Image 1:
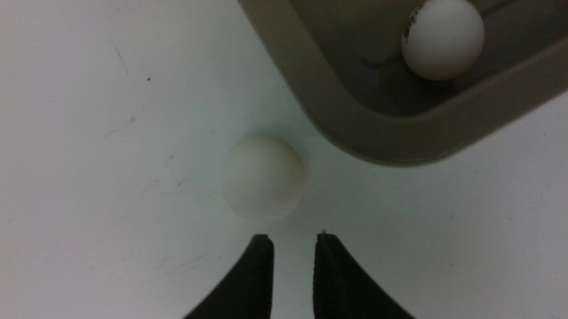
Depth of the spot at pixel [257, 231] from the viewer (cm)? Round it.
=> About 20 cm
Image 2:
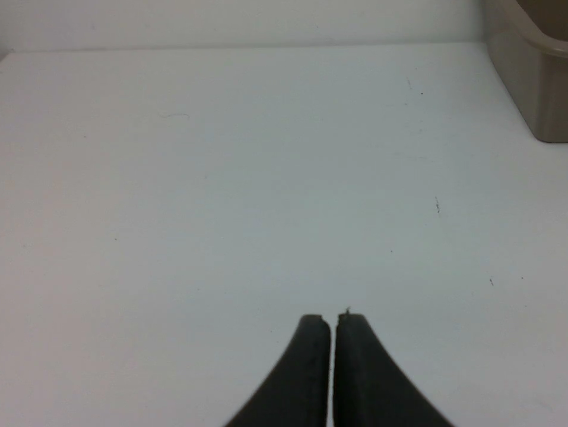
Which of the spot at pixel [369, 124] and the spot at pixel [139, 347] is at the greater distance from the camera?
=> The spot at pixel [369, 124]
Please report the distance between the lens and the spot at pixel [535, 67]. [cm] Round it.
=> About 36 cm
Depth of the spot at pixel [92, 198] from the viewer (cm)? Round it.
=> About 38 cm
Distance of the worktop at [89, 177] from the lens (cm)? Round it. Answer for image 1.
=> About 21 cm
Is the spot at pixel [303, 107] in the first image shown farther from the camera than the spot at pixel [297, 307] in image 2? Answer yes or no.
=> No
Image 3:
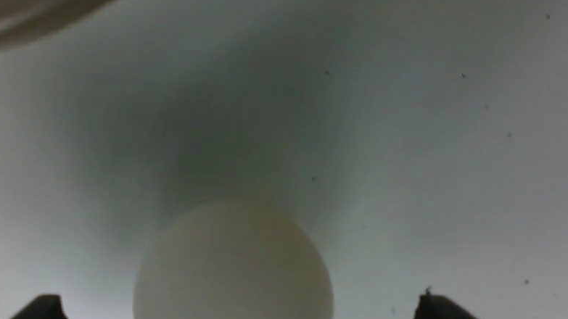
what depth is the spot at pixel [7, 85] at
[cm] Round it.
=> About 13 cm
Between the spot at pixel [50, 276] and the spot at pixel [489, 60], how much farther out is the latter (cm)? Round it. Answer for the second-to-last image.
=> About 20 cm
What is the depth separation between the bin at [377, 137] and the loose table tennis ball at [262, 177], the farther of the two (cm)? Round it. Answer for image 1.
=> About 8 cm
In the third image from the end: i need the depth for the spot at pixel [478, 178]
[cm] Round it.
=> About 21 cm
